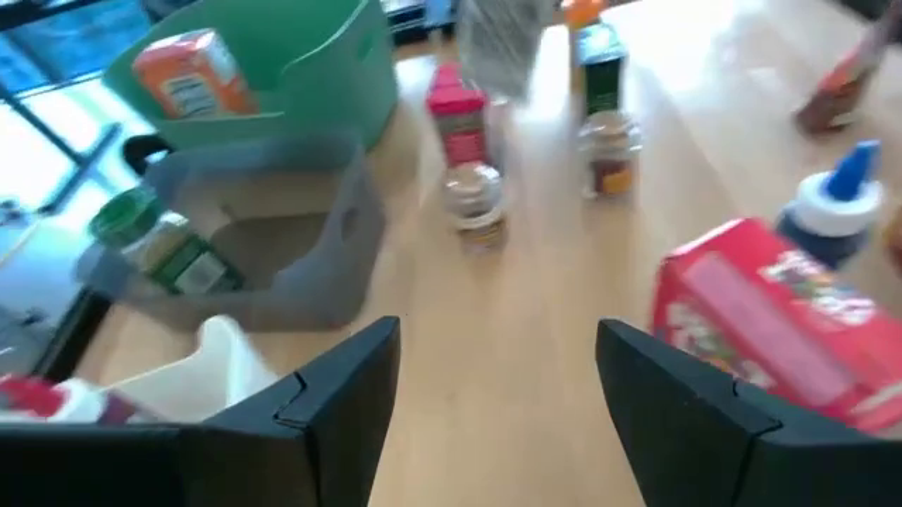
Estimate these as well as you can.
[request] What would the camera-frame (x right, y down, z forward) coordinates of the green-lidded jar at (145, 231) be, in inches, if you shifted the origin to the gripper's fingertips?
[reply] (-8.4, -1.4, 7.4)
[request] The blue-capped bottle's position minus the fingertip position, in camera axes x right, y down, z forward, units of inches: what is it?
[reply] (5.9, -1.4, 3.3)
